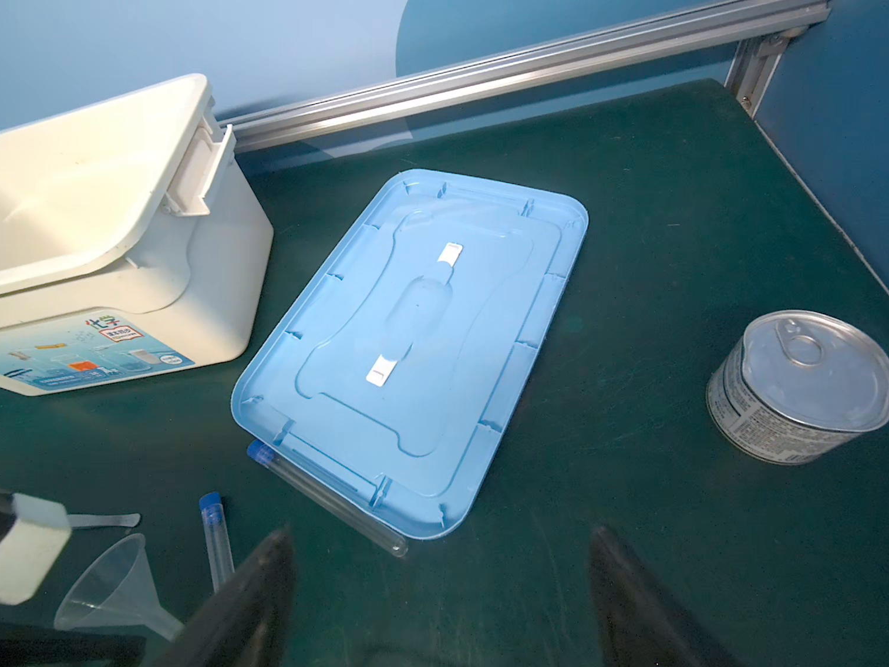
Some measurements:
Tell me whether the jaws would still fall short of the test tube at (262, 453) once pushed 100 mm along their axis.
1. No
2. Yes
Answer:
2
Checking alignment with the test tube at (262, 453): does the arm go left or right?
1. right
2. left
Answer:
2
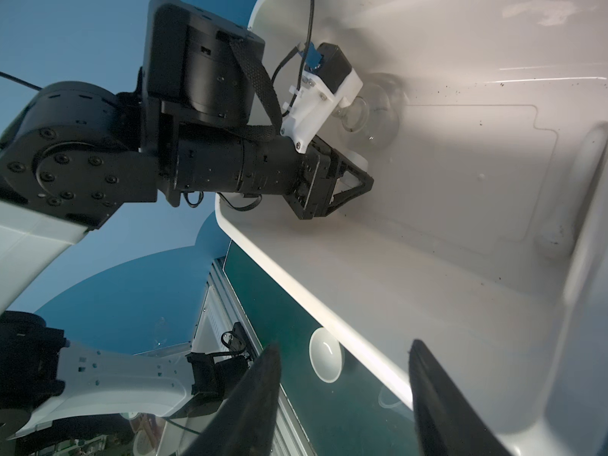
Tell me whether the jaws would still fall short of the white bin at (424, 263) once pushed 400 mm along their axis.
1. No
2. Yes
Answer:
1
Checking alignment with the white bin: does the arm go left or right?
1. left
2. right
Answer:
2
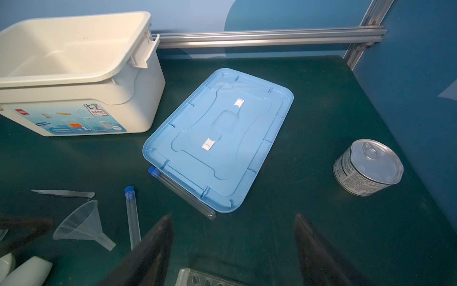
Tell me whether the jaws would still fall short of the test tube at (131, 201) once pushed 100 mm along their axis.
1. No
2. Yes
Answer:
2
Checking alignment with the test tube at (131, 201): does the arm go left or right?
1. right
2. left
Answer:
2
